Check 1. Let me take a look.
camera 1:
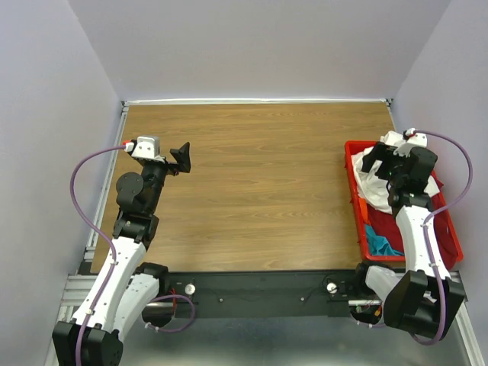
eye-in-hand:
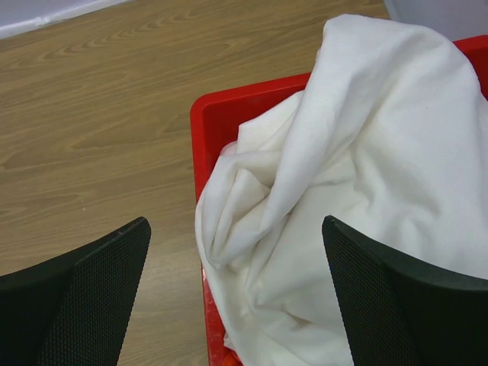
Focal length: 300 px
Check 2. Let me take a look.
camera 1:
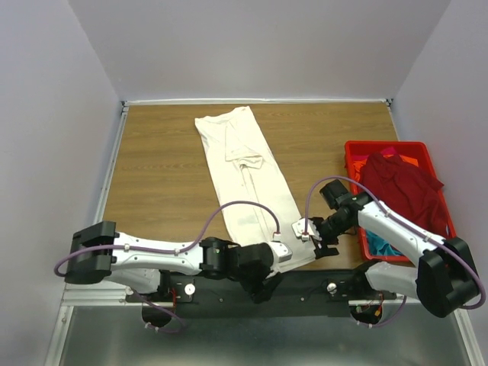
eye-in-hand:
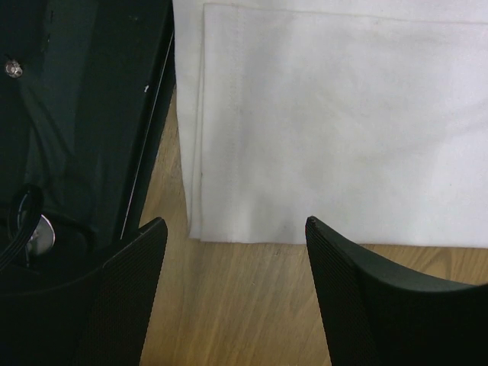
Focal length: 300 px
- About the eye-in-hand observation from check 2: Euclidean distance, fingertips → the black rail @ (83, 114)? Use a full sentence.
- Distance from the claw tips to the black rail @ (83, 114) is estimated at 112mm.
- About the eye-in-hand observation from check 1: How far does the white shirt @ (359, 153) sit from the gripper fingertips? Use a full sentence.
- The distance separating the white shirt @ (359, 153) from the fingertips is 117mm.
